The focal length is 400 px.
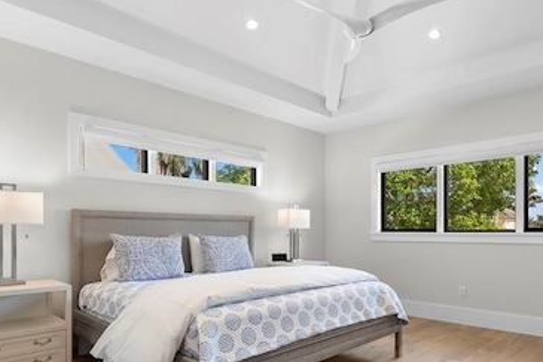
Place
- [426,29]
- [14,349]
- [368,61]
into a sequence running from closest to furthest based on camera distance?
1. [14,349]
2. [426,29]
3. [368,61]

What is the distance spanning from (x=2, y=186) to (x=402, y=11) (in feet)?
10.2

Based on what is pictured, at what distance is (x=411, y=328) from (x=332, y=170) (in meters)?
2.60

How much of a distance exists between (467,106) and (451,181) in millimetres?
881

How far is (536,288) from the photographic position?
3.77 m

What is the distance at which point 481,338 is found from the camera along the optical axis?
3669mm

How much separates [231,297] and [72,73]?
2675mm

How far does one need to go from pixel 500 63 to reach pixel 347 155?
2.42m

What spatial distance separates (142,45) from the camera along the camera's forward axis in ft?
12.2

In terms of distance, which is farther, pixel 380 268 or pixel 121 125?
pixel 380 268

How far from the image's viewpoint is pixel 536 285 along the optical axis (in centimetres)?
377

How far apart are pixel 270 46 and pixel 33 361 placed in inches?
130

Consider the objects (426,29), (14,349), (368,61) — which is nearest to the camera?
(14,349)

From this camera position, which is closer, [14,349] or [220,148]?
[14,349]

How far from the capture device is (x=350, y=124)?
18.3ft

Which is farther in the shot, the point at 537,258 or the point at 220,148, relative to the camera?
the point at 220,148

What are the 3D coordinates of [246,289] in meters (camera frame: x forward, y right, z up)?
(2.48, -0.15, -0.69)

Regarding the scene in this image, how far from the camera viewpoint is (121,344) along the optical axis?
242 centimetres

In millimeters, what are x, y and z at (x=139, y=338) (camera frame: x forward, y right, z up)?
(2326, -755, -922)

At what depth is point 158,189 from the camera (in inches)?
171

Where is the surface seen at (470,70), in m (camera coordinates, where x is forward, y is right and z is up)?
(3.96, 2.00, 1.08)

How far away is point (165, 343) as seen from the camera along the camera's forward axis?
2.16 m

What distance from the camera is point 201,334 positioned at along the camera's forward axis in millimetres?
2095
